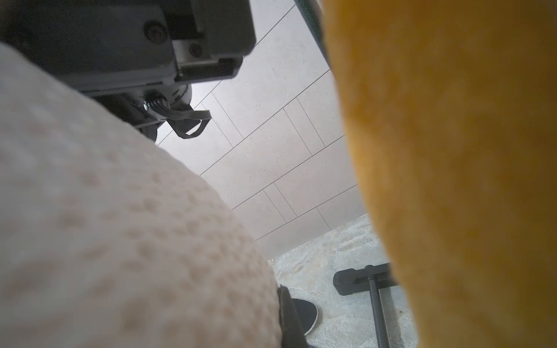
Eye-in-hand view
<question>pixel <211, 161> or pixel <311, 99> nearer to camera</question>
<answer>pixel <311, 99></answer>
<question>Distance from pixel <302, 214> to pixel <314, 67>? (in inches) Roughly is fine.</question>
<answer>14 inches</answer>
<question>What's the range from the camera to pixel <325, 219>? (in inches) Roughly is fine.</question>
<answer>23 inches</answer>
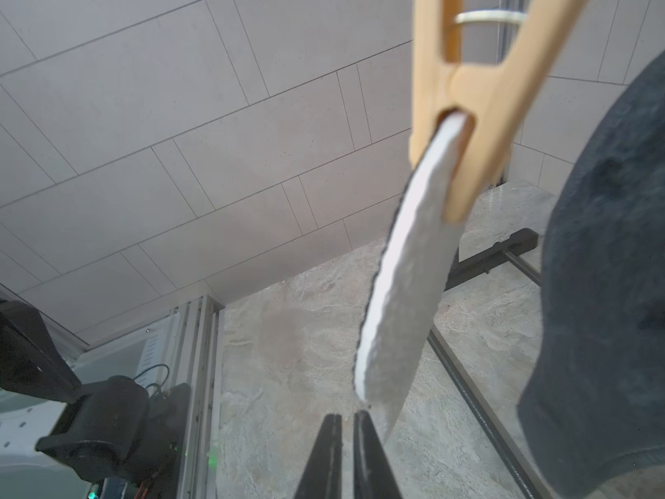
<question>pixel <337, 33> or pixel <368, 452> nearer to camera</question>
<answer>pixel <368, 452></answer>
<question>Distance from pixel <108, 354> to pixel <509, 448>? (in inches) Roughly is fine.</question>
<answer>30 inches</answer>
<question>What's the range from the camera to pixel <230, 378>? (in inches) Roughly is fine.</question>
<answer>19 inches</answer>
